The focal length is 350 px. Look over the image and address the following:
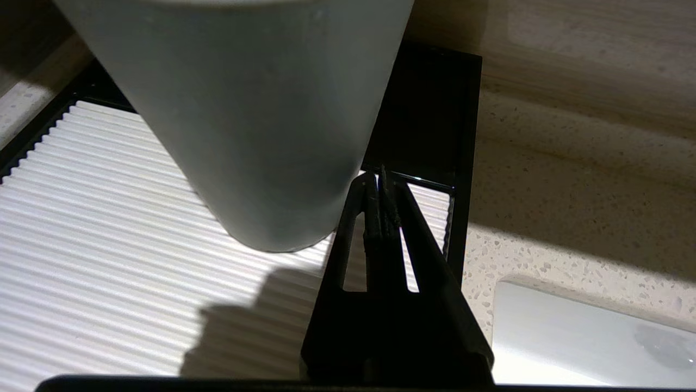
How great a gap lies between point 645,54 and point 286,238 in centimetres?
23.7

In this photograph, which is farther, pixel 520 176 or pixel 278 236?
pixel 520 176

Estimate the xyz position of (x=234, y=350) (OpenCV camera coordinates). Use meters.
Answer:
(-0.041, 0.053, 0.126)

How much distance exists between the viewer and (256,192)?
9.2cm

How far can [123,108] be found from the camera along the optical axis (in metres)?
0.180

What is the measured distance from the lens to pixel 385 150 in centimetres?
18.1

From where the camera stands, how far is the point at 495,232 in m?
0.237

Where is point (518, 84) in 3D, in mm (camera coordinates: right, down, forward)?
(119, -82, 245)

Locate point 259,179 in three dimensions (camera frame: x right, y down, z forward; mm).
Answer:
(-22, -5, 86)

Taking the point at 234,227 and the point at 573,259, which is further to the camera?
the point at 573,259

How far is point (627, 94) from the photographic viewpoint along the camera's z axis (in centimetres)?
22.9

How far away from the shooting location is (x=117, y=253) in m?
0.140

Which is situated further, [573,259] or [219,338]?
[573,259]

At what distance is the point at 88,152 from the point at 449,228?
171 mm

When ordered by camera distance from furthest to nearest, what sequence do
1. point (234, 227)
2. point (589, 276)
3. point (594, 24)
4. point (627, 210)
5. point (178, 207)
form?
point (627, 210) > point (589, 276) > point (594, 24) > point (178, 207) > point (234, 227)

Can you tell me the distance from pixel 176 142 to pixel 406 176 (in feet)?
0.387

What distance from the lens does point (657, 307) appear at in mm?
219

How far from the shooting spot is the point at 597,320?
0.761 feet

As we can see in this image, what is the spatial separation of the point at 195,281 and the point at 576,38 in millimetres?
249

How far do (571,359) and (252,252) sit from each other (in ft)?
0.676

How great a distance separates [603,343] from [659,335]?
0.120ft

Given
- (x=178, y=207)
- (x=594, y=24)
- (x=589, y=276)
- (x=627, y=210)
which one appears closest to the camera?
(x=178, y=207)

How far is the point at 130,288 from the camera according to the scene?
0.134 metres
